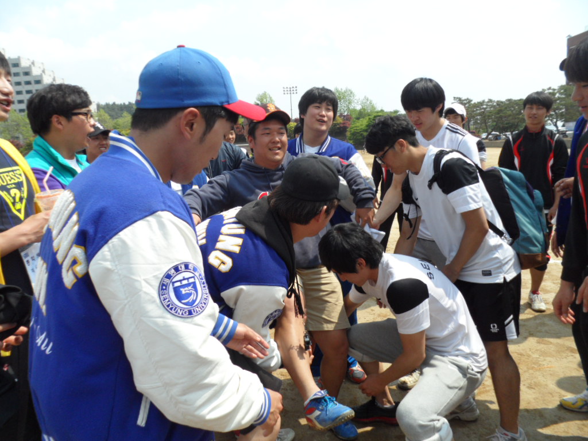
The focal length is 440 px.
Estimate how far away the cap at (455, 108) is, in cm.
385.0
